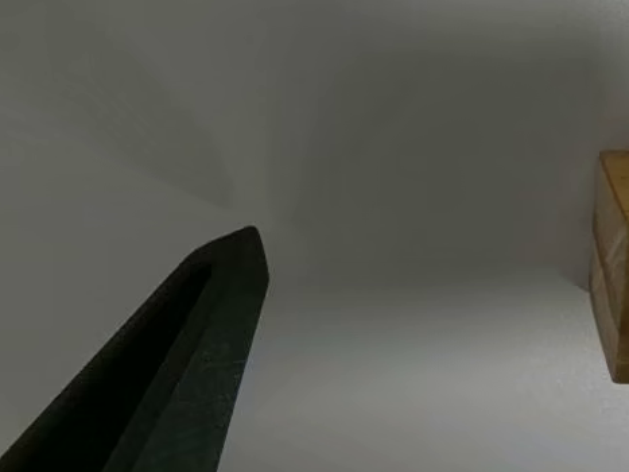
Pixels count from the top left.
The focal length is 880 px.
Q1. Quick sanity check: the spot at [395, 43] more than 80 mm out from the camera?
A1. yes

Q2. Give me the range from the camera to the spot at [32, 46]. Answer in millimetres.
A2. Roughly 138 mm.

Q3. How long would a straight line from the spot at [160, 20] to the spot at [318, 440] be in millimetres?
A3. Straight line: 77 mm.

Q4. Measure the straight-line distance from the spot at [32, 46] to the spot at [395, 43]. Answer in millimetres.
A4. My estimate is 51 mm.

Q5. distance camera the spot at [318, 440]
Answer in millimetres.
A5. Close to 164 mm.

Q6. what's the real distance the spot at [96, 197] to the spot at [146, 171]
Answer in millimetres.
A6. I'd say 9 mm.

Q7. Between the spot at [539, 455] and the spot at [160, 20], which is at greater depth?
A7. the spot at [539, 455]

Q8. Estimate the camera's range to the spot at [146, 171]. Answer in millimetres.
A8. Roughly 144 mm from the viewpoint.

